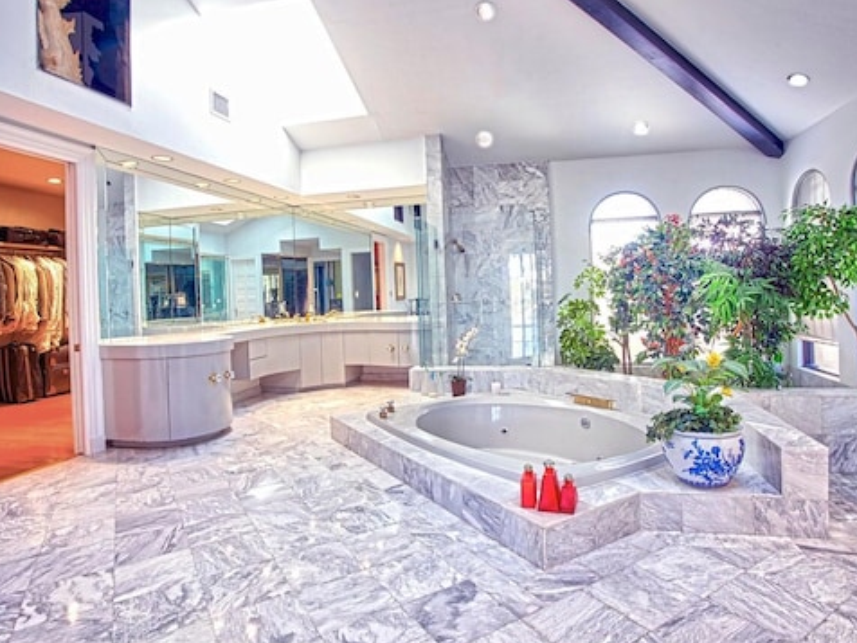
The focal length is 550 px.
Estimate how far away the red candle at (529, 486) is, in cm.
243.2
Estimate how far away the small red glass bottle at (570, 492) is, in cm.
236.5
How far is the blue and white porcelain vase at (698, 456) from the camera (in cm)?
257.0
